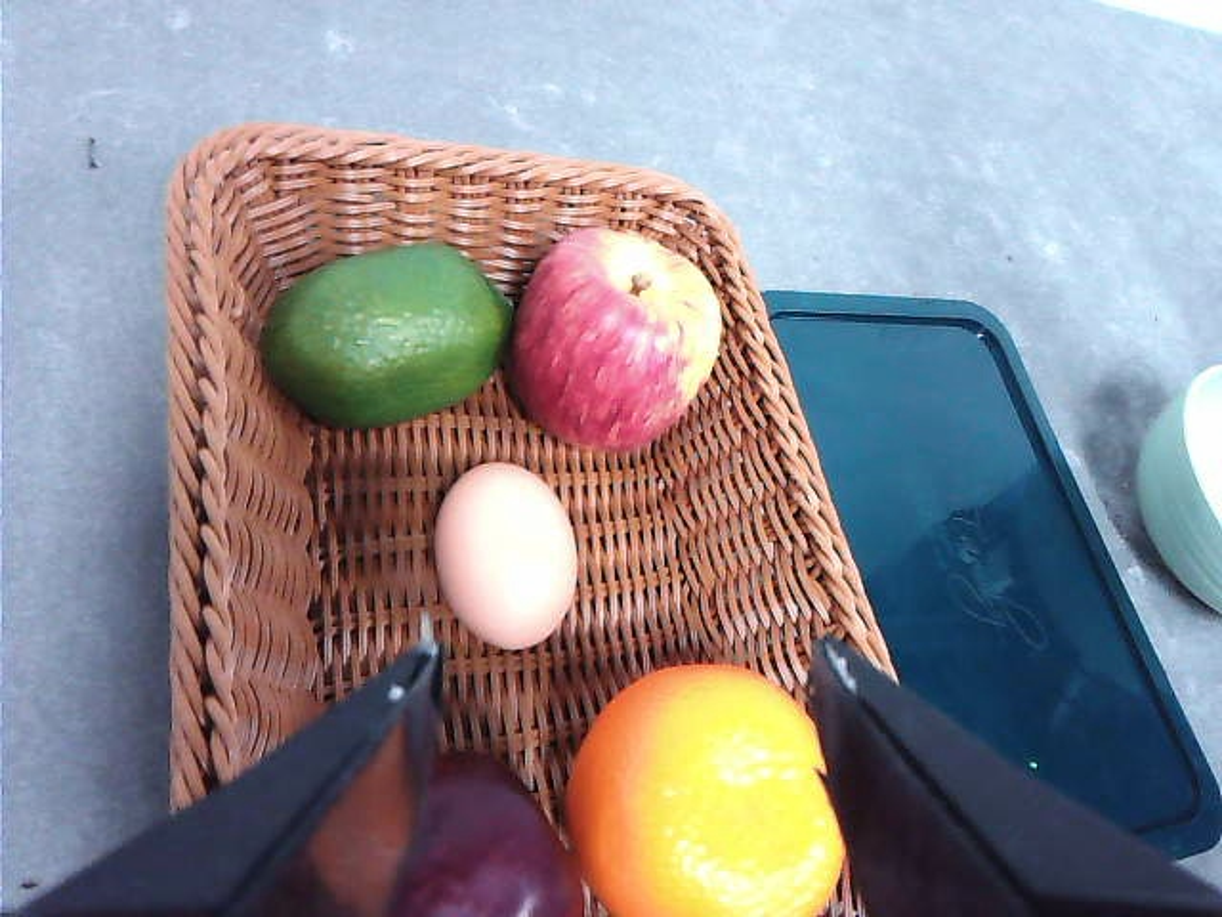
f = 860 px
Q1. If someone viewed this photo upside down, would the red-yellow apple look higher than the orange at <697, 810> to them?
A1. no

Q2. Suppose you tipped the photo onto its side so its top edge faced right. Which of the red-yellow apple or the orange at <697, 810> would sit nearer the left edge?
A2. the orange

